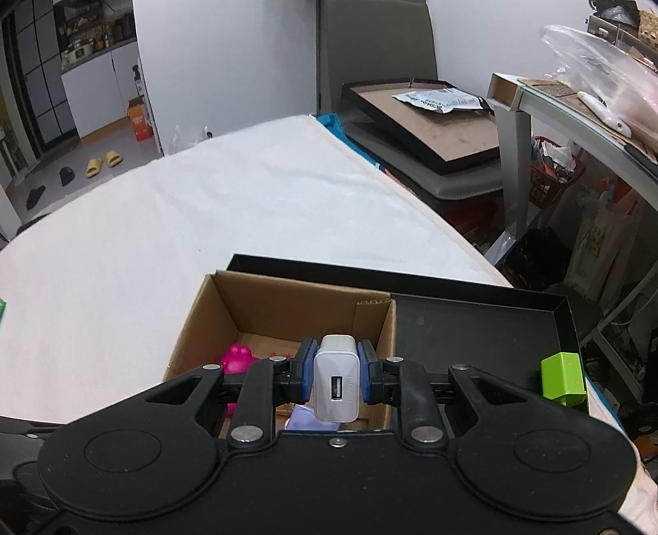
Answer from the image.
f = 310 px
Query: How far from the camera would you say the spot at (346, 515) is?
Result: 0.036 metres.
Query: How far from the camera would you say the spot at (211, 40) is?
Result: 1.052 metres.
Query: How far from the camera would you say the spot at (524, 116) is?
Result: 0.307 metres.
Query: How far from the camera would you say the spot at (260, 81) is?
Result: 1.329 metres.
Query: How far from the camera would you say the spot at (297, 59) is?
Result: 1.337 metres.
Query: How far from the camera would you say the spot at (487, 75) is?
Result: 0.676 metres.
